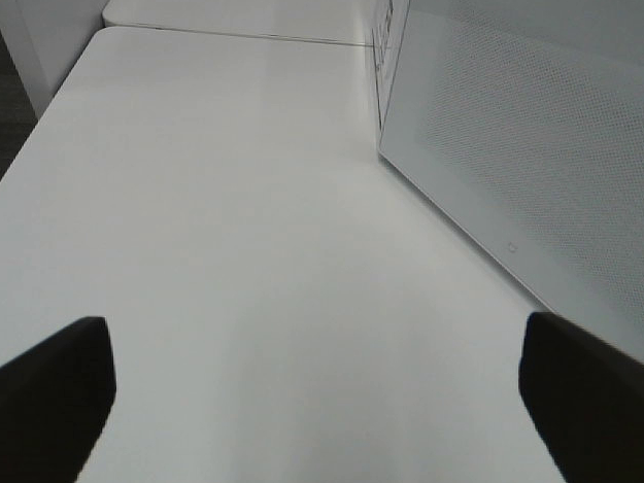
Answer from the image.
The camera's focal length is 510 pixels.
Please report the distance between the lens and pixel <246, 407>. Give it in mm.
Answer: Approximately 354 mm
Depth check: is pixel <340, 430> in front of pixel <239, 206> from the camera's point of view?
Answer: Yep
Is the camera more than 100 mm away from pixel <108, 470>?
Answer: Yep
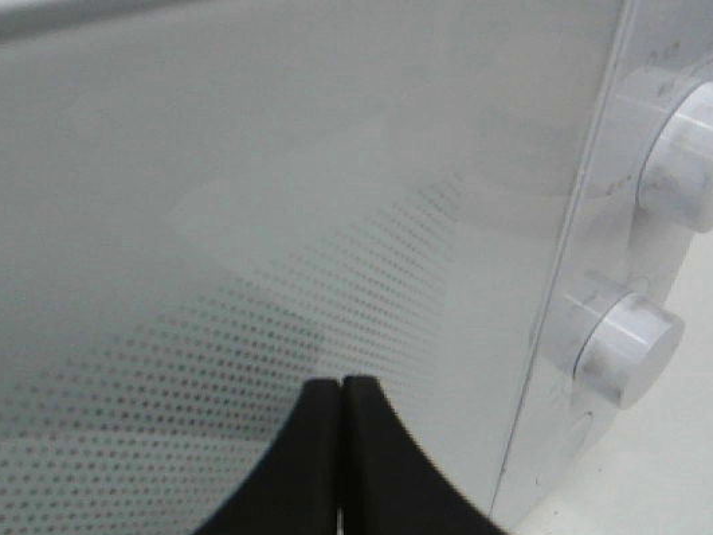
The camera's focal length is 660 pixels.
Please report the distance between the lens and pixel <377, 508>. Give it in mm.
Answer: Approximately 77 mm
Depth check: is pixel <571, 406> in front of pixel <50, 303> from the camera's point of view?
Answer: Nope
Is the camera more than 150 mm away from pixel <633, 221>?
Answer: Yep
